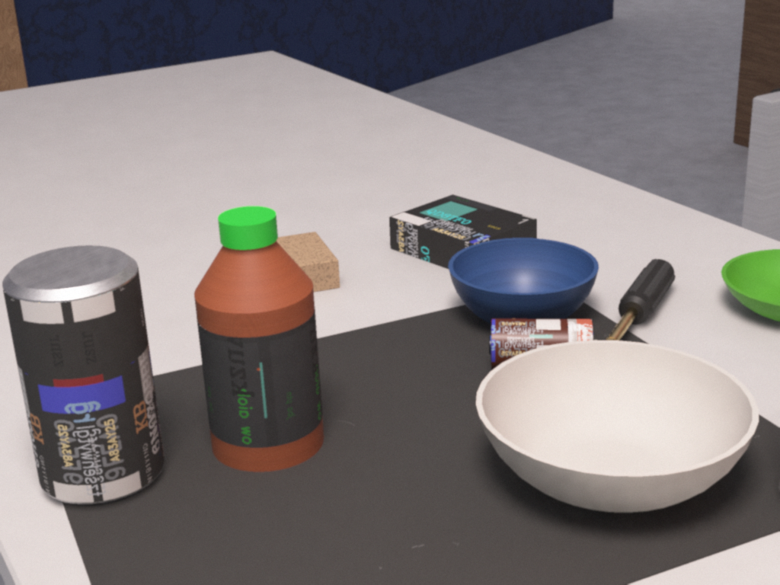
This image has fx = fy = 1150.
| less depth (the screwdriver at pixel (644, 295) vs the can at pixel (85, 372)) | can |
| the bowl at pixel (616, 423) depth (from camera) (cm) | 63.5 |
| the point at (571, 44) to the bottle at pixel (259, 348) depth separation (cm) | 438.0 |
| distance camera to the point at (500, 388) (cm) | 61.9 |
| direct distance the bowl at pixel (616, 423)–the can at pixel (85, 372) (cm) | 28.6 |
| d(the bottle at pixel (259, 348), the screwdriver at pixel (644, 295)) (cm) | 29.2 |
